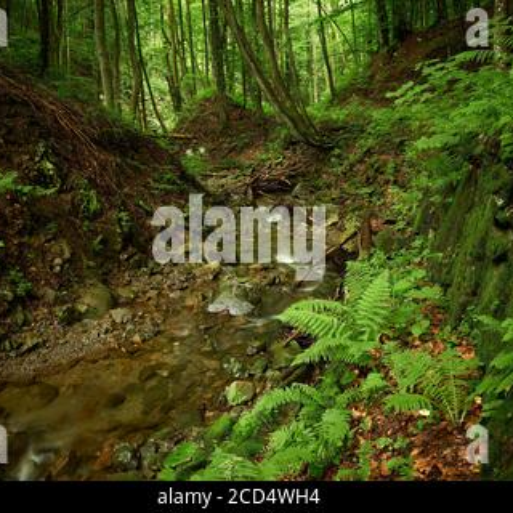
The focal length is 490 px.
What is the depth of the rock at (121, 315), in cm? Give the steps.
Edges: (109, 315), (131, 315)
Real size ~ 36.3 cm
Apparent size = 131 - 109 = 22 px
Depth = focal length * real size / apparent size = 490 * 36.3 / 22 = 808.5 cm
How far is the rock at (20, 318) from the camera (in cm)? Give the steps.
Edges: (20, 305), (20, 328)
Real size ~ 35.4 cm
Apparent size = 328 - 305 = 23 px
Depth = focal length * real size / apparent size = 490 * 35.4 / 23 = 754.2 cm
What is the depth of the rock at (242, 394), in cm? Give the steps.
Edges: (224, 392), (256, 392)
Real size ~ 38.3 cm
Apparent size = 256 - 224 = 32 px
Depth = focal length * real size / apparent size = 490 * 38.3 / 32 = 586.5 cm
